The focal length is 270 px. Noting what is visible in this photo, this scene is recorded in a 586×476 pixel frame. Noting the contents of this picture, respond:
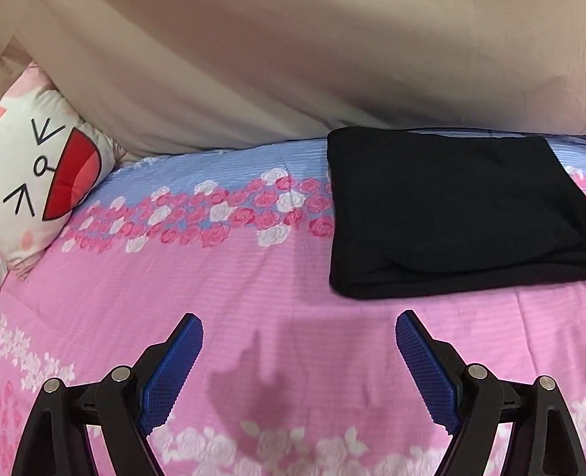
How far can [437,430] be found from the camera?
12.8 cm

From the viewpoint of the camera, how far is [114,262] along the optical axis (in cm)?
30.9

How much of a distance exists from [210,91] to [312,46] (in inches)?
6.40

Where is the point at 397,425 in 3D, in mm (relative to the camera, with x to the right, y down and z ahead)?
(68, 123, 139)

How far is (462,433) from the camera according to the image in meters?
0.04

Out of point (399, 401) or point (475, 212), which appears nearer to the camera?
point (399, 401)

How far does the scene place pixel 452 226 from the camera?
0.676 ft

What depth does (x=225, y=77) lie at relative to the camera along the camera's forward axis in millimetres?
315

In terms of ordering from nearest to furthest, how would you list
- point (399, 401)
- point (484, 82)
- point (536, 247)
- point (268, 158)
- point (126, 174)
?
1. point (399, 401)
2. point (536, 247)
3. point (484, 82)
4. point (268, 158)
5. point (126, 174)

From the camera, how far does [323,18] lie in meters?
0.21

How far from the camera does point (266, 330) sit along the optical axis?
0.21 meters

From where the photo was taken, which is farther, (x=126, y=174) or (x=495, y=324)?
(x=126, y=174)

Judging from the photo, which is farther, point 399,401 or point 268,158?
point 268,158

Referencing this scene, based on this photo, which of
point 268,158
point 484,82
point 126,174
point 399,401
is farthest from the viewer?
point 126,174

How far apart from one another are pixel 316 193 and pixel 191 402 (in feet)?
0.86

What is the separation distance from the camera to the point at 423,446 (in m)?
0.12

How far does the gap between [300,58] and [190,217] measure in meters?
0.24

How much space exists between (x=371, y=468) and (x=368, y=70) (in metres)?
0.37

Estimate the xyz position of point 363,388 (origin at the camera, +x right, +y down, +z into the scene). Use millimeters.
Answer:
(49, 106, 168)

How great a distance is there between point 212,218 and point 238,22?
0.789ft

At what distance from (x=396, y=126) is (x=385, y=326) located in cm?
29.8

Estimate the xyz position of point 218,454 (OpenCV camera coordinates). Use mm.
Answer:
(-54, 152, 143)

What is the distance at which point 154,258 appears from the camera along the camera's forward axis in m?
0.30
